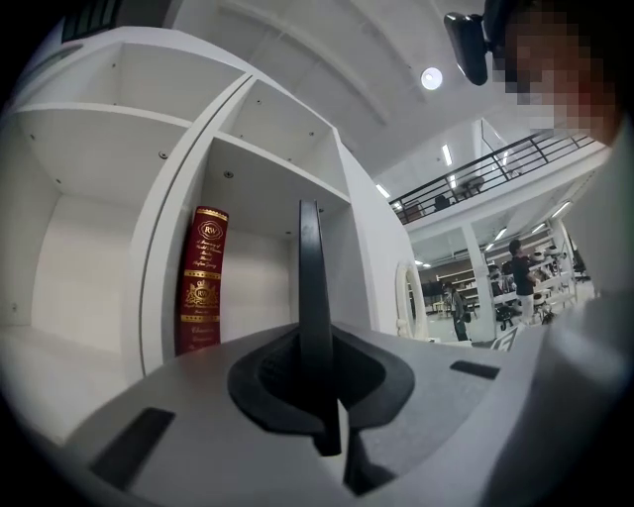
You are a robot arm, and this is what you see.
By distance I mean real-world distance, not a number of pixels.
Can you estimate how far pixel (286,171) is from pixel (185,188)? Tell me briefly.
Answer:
distance from pixel (185,188) to pixel (286,171) is roughly 140 mm
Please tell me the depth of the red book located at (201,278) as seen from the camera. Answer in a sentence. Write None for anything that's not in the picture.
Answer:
Along the camera's viewing axis, the red book located at (201,278) is 140 mm out.
